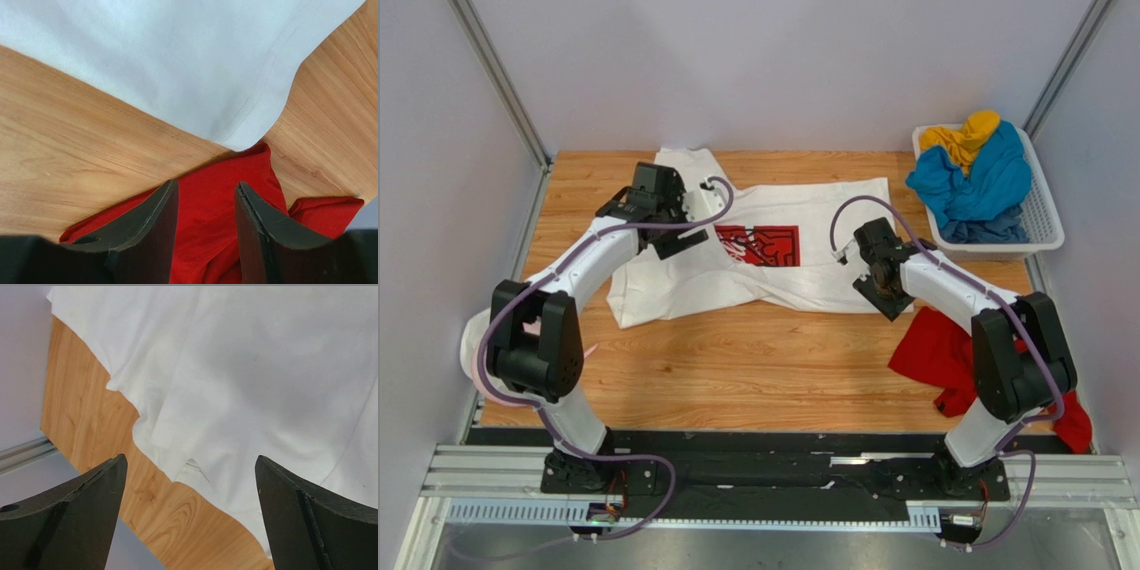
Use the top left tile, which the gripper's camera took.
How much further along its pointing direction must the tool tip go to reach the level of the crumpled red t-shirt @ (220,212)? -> 3 centimetres
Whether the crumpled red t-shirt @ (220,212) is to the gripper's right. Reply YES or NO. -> YES
